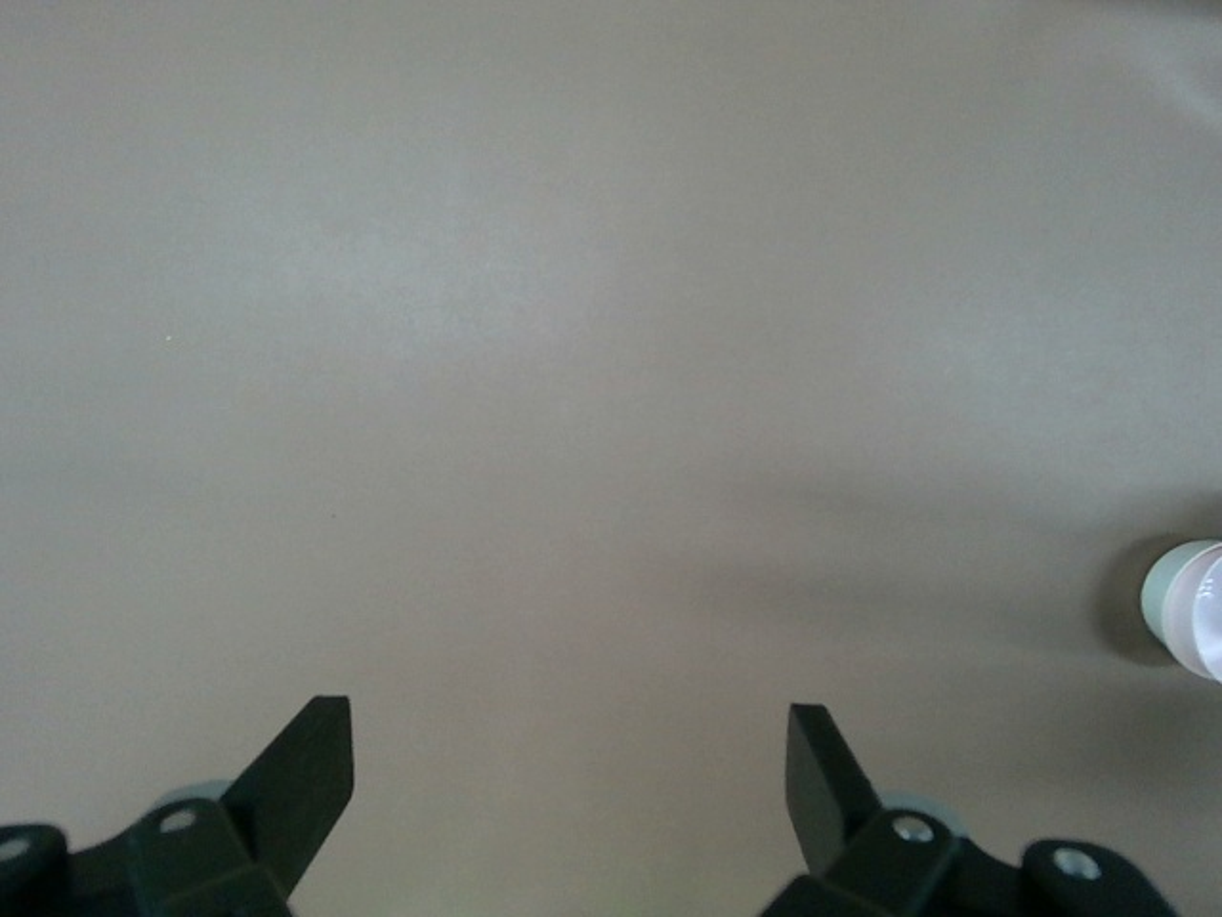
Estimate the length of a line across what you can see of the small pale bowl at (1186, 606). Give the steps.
Physical span ≈ 9.8 cm
Edge pixels: (1179, 545), (1179, 665)
Apparent span = 665 - 545 = 120 px
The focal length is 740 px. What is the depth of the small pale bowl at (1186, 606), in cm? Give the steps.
Distance from the camera = focal length * physical span / apparent span = 740 * 9.8 / 120 = 60.4 cm
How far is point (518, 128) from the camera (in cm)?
60.4
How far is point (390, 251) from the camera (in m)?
0.620
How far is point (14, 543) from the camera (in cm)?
66.1
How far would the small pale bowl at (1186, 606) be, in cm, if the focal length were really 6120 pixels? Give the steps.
Distance from the camera = focal length * physical span / apparent span = 6120 * 9.8 / 120 = 499.8 cm
